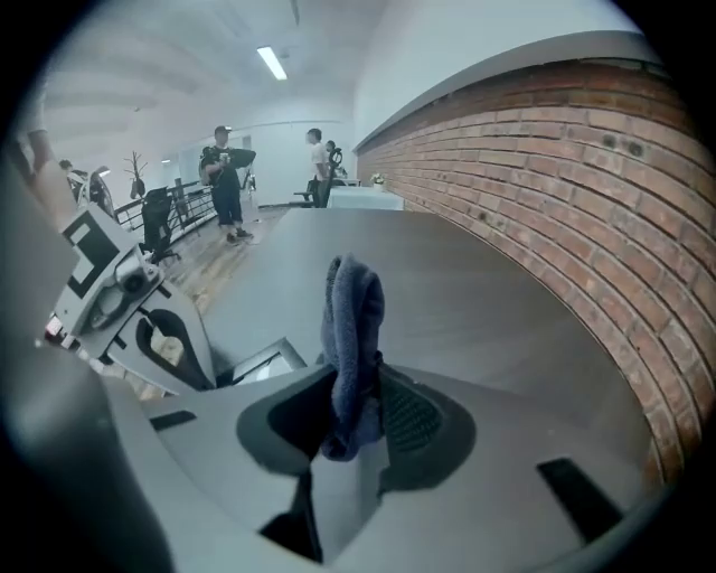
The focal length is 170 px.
### What is the depth value of pixel 431,275?
a) 16.4 centimetres
b) 34.0 centimetres
b

### What is the depth value of pixel 380,156?
a) 118.2 centimetres
b) 275.0 centimetres
c) 180.3 centimetres
c

### What is the depth value of the dark-blue cloth at 351,318?
a) 5.2 centimetres
b) 9.2 centimetres
b

### What is the depth value of pixel 391,294?
a) 185.1 centimetres
b) 53.1 centimetres
c) 99.1 centimetres
d) 28.4 centimetres
d

